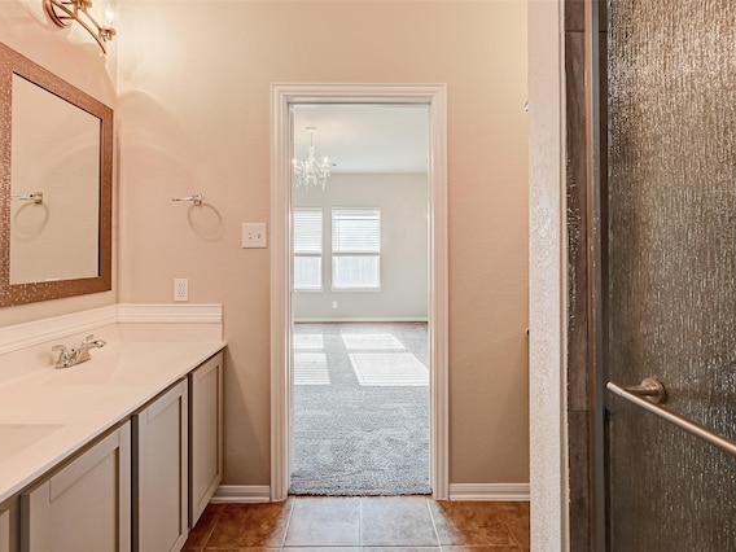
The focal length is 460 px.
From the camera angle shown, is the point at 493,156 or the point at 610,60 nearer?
the point at 610,60

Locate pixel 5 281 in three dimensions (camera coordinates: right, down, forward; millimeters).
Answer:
(-1245, 20, 1525)

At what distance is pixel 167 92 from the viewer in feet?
7.52

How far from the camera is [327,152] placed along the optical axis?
21.9 feet

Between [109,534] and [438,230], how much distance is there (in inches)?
71.6

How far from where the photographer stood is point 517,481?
7.89 feet

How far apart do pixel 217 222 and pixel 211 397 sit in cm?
87

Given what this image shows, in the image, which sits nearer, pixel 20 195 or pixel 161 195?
pixel 20 195

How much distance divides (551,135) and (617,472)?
712mm

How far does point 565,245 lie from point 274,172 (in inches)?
65.5

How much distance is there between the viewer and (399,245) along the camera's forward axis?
28.2 ft

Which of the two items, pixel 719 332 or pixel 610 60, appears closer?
pixel 719 332

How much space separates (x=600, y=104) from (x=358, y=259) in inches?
302

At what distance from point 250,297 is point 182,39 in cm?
136

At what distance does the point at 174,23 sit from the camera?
2.29m

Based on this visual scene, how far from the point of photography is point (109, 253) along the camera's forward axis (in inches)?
87.1

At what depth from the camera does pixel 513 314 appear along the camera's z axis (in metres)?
2.40

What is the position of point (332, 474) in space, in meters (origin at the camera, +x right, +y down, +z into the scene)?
(-0.20, 1.13, 2.58)

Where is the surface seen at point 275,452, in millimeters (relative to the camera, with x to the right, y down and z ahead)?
(-477, 907, 2327)

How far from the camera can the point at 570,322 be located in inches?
38.6

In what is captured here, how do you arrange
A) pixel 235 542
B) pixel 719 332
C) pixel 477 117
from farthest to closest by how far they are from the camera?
pixel 477 117 → pixel 235 542 → pixel 719 332

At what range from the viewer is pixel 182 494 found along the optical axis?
1753mm

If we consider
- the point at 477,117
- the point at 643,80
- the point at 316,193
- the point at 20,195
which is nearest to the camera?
the point at 643,80
